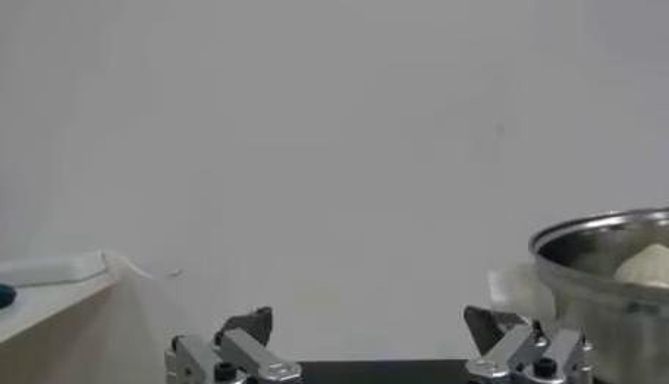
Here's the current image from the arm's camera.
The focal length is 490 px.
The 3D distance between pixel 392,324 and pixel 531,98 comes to 36 cm.
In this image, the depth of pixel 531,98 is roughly 64 cm.
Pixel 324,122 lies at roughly 66 cm from the camera.
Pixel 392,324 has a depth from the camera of 67 cm.
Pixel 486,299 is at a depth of 66 cm.
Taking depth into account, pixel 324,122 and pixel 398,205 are 15 cm apart.
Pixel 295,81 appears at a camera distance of 66 cm.
